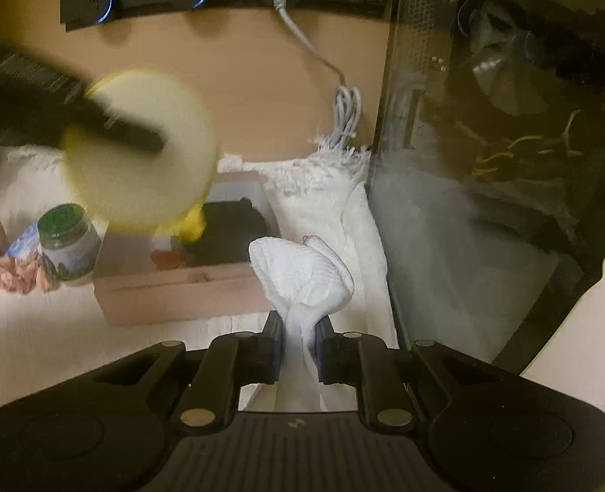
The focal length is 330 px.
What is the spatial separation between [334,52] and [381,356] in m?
0.464

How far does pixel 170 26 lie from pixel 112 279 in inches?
14.65

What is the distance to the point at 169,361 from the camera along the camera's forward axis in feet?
0.253

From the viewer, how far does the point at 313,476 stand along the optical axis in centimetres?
4.4

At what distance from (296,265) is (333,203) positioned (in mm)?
362

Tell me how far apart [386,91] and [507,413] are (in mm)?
436

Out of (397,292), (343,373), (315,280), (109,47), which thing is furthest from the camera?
(109,47)

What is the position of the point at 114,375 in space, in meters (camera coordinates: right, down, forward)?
(-0.044, 0.031, 0.069)

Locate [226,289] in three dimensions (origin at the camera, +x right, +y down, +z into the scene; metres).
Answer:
(-0.077, 0.045, 0.344)

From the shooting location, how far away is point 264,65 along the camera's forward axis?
45.0 cm

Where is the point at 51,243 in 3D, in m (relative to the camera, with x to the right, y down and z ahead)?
(-0.297, -0.003, 0.330)

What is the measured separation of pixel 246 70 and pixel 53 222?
1.101ft

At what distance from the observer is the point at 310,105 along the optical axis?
1.587ft

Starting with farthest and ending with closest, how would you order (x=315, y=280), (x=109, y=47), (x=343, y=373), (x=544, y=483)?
1. (x=109, y=47)
2. (x=315, y=280)
3. (x=343, y=373)
4. (x=544, y=483)

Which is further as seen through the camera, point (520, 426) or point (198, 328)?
point (198, 328)

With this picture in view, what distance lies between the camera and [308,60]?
44.4 centimetres

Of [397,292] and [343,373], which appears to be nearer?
[343,373]

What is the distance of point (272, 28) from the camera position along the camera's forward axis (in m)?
0.415

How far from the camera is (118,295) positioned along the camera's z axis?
0.312 metres

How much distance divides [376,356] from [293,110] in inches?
18.41

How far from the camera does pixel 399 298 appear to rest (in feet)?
1.105

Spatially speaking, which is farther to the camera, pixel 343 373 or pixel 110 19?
pixel 110 19

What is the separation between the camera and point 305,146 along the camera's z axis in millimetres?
519
